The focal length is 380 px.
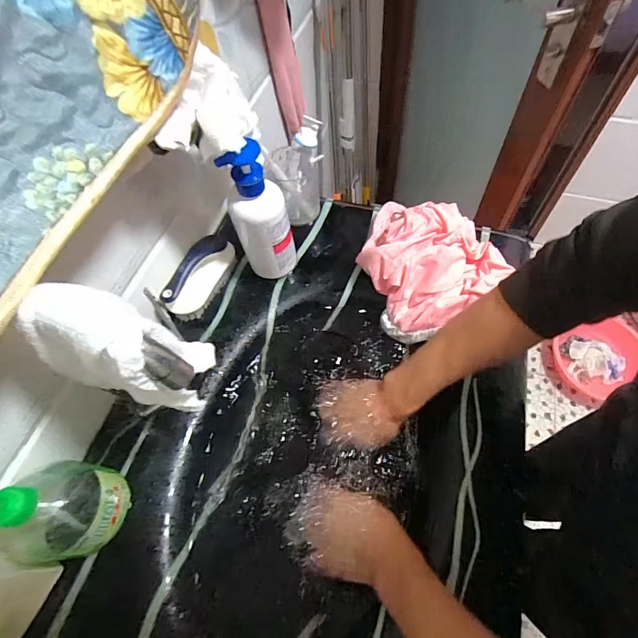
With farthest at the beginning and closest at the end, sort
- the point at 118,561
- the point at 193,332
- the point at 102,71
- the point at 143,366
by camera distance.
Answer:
the point at 193,332, the point at 118,561, the point at 102,71, the point at 143,366

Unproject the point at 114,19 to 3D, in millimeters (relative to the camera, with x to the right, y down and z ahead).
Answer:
(-158, -238, 304)

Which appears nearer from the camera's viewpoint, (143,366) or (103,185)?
(143,366)

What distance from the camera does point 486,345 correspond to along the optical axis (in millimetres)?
394

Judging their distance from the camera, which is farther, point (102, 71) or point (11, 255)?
point (102, 71)

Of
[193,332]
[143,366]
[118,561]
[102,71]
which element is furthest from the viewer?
[193,332]

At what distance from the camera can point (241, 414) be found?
0.535m

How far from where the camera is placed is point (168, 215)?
20.23 inches

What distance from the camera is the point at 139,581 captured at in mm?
444

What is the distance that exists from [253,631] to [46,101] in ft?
1.727

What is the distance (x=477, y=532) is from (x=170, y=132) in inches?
21.55

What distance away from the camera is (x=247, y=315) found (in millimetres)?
571

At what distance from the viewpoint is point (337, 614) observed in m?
0.434

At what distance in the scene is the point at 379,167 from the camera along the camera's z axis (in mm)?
1336

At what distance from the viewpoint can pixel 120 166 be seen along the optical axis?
33.5 centimetres

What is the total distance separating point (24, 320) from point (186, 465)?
0.912 feet

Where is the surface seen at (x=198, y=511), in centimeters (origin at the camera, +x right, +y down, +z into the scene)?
(-13.5, 22.1, 47.9)

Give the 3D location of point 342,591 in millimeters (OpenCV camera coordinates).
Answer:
(31, 300, 444)

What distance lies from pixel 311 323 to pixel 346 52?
2.565 feet

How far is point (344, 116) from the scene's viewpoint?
1.059 m

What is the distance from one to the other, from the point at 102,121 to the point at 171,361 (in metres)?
0.207

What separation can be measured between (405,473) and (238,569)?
0.718 ft

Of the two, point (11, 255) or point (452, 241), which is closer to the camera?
point (11, 255)
